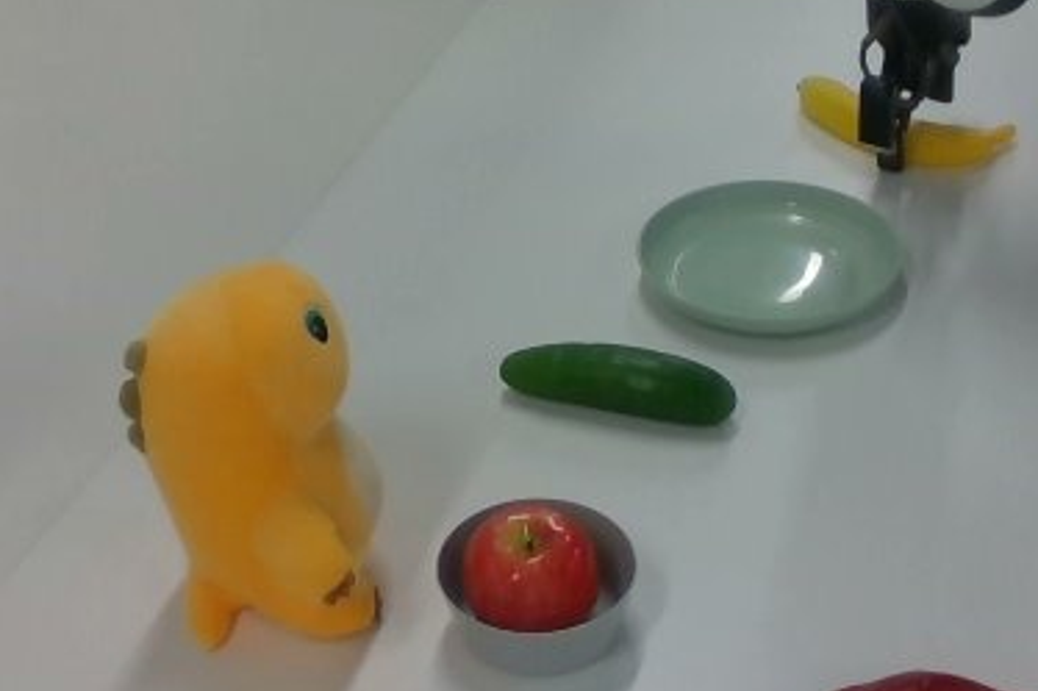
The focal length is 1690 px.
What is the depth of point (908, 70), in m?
1.341
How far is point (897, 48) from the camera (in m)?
1.329
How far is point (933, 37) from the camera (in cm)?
131.5
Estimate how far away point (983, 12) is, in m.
1.149
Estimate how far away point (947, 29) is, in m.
1.315
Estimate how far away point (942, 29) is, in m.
1.311
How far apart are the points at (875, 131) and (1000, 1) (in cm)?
23.8
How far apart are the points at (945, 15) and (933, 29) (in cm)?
1.3
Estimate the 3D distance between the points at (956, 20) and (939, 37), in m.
0.018
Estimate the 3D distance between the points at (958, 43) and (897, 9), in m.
0.135
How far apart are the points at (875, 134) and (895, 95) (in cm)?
4.2
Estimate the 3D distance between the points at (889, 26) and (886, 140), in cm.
9.2
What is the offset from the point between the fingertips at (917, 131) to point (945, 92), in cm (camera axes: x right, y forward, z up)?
2.6, 1.0, 3.4
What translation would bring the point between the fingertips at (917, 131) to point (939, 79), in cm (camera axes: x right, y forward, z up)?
2.0, 0.3, 4.5
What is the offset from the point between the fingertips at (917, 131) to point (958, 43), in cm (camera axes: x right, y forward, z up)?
3.1, -1.3, 7.3
